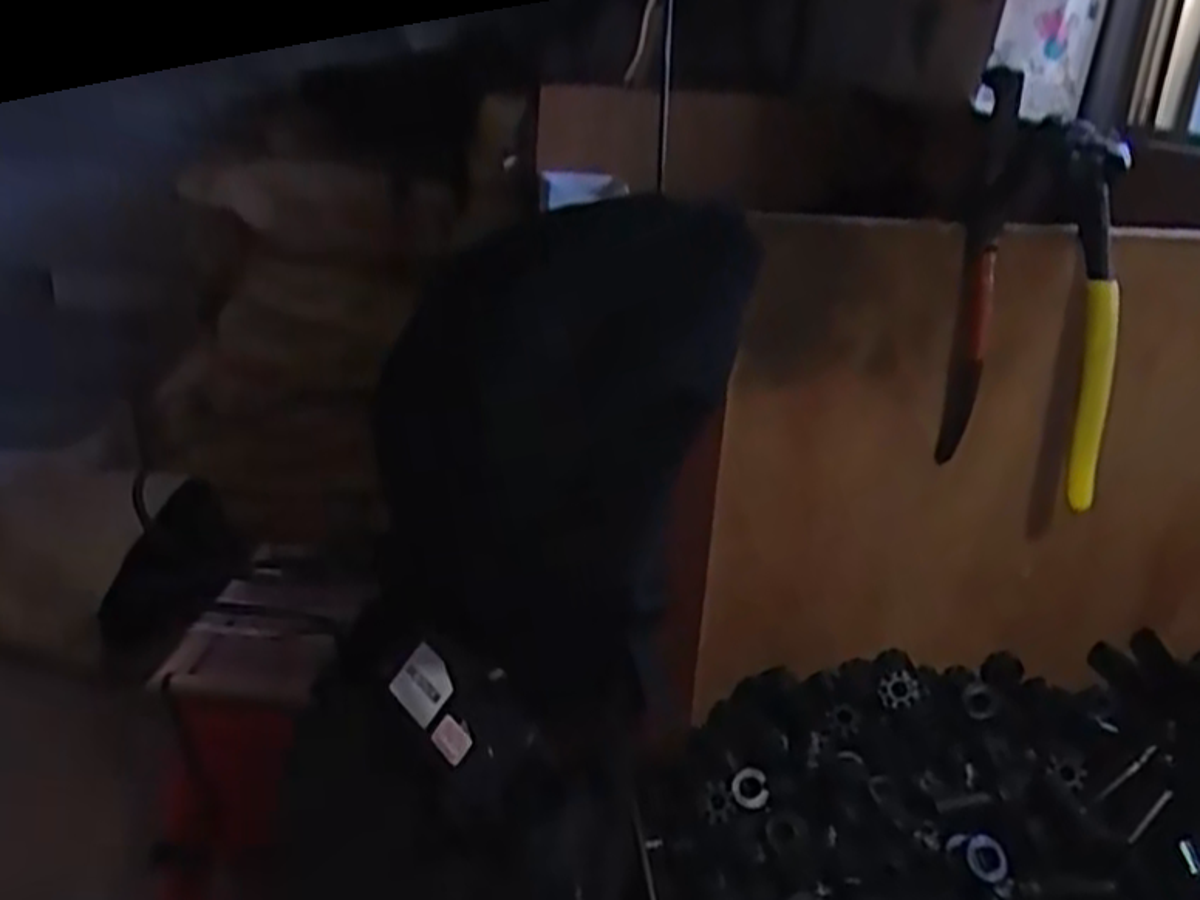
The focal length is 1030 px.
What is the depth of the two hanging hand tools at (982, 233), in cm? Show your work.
Edge pixels: (996, 65), (945, 463)
Physical size ≈ 17.8 cm
Size in the image = √((996 − 945)² + (463 − 65)²) = 401 px
Distance = focal length × physical size / size in the image = 1030 × 17.8 / 401 = 45.7 cm
